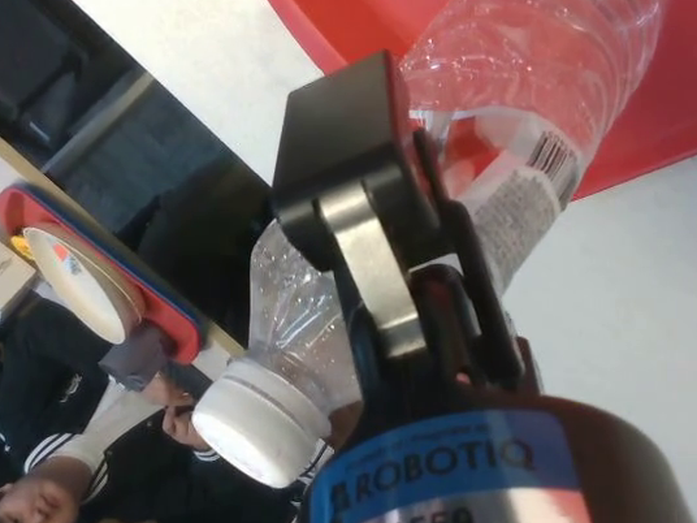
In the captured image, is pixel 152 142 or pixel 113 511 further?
pixel 152 142

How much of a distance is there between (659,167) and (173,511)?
1.673 metres

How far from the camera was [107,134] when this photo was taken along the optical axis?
1.485 m

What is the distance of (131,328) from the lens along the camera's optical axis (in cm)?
123.7

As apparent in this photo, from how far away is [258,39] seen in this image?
504 mm

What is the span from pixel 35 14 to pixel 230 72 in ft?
2.845

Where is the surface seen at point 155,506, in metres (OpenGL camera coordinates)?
(-0.447, -0.568, -1.809)

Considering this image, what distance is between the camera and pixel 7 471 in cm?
179.1

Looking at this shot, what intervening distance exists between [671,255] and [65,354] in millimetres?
1386

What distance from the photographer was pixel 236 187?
1664 millimetres

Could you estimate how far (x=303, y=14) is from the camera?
1.378 ft

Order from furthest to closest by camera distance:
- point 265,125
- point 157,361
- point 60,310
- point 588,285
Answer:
1. point 60,310
2. point 157,361
3. point 265,125
4. point 588,285

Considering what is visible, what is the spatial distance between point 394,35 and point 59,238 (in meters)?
0.841

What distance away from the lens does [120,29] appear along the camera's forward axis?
0.585 meters

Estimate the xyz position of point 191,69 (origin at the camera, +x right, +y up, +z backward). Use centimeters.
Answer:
(-11.2, 13.7, -57.1)

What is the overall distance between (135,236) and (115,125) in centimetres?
34.8

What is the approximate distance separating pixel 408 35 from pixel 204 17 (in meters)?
0.158

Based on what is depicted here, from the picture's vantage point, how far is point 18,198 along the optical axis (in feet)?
3.807

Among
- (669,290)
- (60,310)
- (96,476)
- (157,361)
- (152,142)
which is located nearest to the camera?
(669,290)

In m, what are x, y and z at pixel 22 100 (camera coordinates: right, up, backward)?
(-0.632, 0.311, -1.542)

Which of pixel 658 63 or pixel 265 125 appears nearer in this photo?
pixel 658 63

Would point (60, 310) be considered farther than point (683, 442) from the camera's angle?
Yes

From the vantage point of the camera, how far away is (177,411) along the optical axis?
61.87 inches
